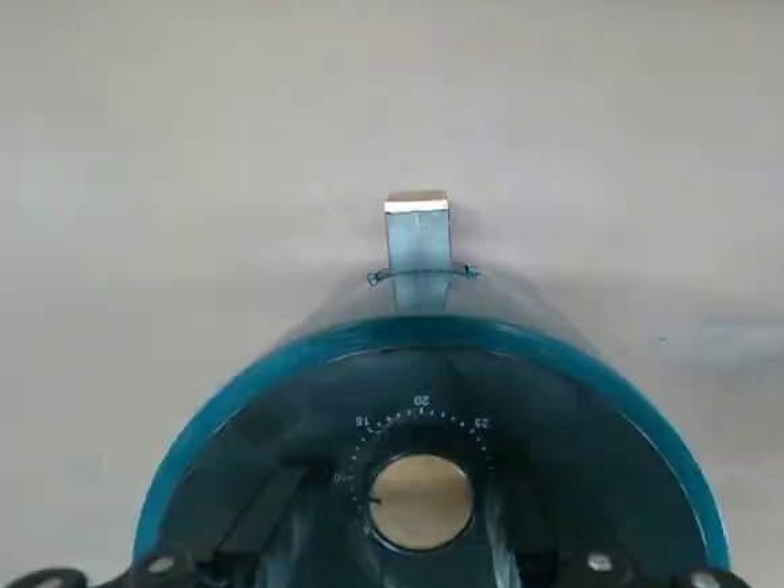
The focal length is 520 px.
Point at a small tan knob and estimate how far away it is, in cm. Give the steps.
Position in the image: (421, 503)
Edges: (370, 502), (472, 502)
Apparent size = 472 - 370 = 102 px
True size ≈ 3.0 cm
Depth = focal length · true size / apparent size = 520 · 3.0 / 102 = 15.3 cm
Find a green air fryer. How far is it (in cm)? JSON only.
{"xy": [433, 436], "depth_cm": 16.2}
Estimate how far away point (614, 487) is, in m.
0.172
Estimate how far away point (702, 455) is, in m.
0.441
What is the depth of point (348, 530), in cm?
17.3
